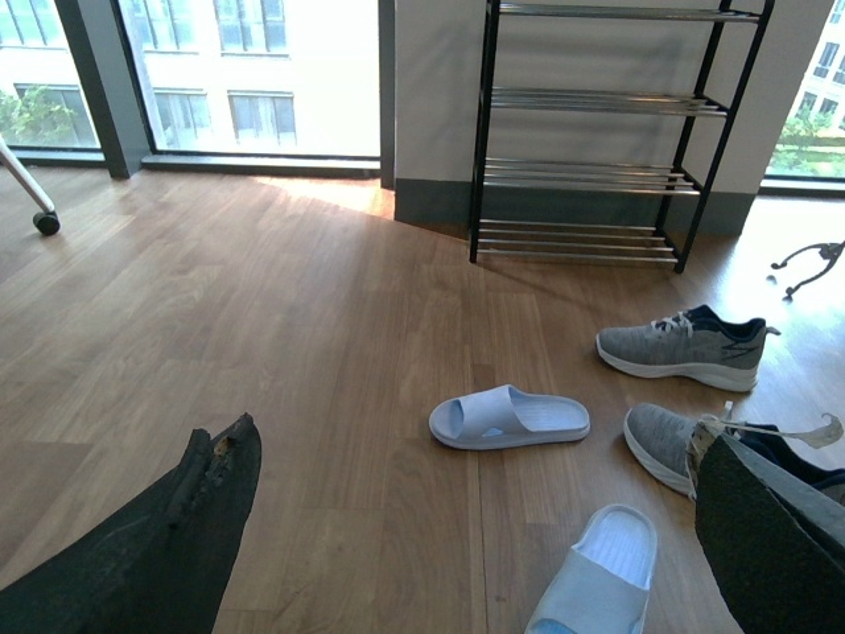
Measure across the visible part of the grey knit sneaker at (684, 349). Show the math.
Real size ≈ 10.9 cm
Edge pixels: (681, 375), (691, 309)
Apparent size = √((691 - 681)² + (375 - 309)²) = 67 px
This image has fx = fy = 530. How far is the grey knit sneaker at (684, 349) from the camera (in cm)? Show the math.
Distance from the camera = focal length · real size / apparent size = 530 · 10.9 / 67 = 86.2 cm
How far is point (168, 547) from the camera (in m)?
0.071
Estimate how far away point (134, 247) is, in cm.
132.2
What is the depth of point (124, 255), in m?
1.285
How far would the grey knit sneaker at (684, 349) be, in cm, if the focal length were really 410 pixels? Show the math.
Distance from the camera = focal length · real size / apparent size = 410 · 10.9 / 67 = 66.7 cm
